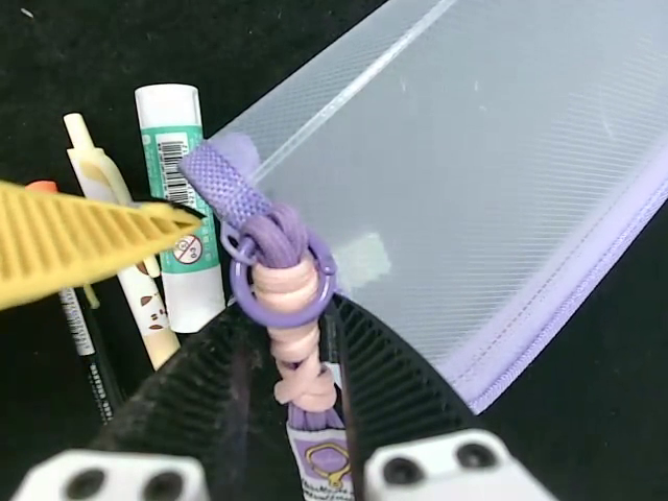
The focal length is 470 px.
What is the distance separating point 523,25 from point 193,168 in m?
0.153

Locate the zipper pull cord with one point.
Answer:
(288, 292)

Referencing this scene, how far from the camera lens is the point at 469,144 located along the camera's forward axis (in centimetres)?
19.2

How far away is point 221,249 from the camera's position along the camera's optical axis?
0.564 ft

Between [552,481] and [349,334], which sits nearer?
[349,334]

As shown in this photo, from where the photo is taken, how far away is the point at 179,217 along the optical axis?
0.117 metres

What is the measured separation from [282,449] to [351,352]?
0.352ft

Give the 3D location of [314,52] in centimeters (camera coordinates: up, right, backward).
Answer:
(7.2, -0.5, -17.8)

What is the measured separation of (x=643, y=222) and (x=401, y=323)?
0.119 metres

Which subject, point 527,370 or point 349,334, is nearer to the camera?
point 349,334

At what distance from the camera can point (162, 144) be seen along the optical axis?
0.156 metres

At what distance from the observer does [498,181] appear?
0.196 meters

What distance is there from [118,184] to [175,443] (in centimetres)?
10.9

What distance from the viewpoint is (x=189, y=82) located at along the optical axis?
6.72 inches

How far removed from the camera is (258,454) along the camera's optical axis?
189 millimetres

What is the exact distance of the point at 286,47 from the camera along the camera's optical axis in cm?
17.6

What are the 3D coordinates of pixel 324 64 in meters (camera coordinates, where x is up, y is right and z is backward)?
(0.068, -0.002, -0.178)
